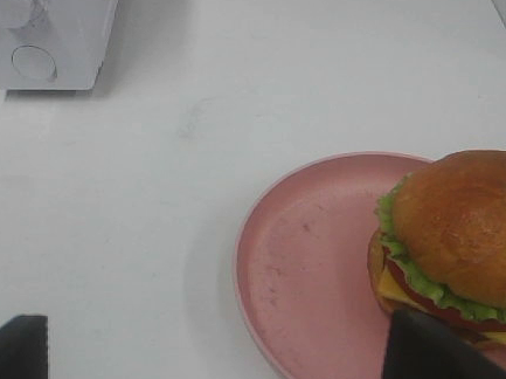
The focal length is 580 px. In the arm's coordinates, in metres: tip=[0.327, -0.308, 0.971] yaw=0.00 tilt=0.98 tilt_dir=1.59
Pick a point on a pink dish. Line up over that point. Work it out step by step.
Pink dish: pixel (310, 284)
Going straight down, the gripper lands: below the image
Error right in the image: about 0.064 m
Error up in the image: about 0.141 m
Image right, in the arm's axes = (cos(yaw), sin(yaw)) = (cos(0.00), sin(0.00)) = (1.000, 0.000)
Image up, in the arm's axes = (-sin(yaw), cos(yaw)) = (0.000, 1.000)
Move = error right * image right + error up * image up = 0.064 * (1.000, 0.000) + 0.141 * (0.000, 1.000) = (0.064, 0.141) m
Target = tip + move = (0.327, -0.308) + (0.064, 0.141) = (0.391, -0.167) m
Distance to move = sqrt(0.064^2 + 0.141^2) = 0.155 m
Lined up before moving (within 0.02 m)? 0.155 >= 0.02, so no
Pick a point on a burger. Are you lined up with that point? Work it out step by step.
Burger: pixel (484, 247)
Going straight down, the gripper lands: below the image
Error right in the image: about 0.136 m
Error up in the image: about 0.110 m
Image right, in the arm's axes = (cos(yaw), sin(yaw)) = (cos(0.00), sin(0.00)) = (1.000, 0.000)
Image up, in the arm's axes = (-sin(yaw), cos(yaw)) = (0.000, 1.000)
Move = error right * image right + error up * image up = 0.136 * (1.000, 0.000) + 0.110 * (0.000, 1.000) = (0.136, 0.110) m
Target = tip + move = (0.327, -0.308) + (0.136, 0.110) = (0.463, -0.198) m
Distance to move = sqrt(0.136^2 + 0.110^2) = 0.175 m
Lined up (within 0.02 m)? 0.175 >= 0.02, so no
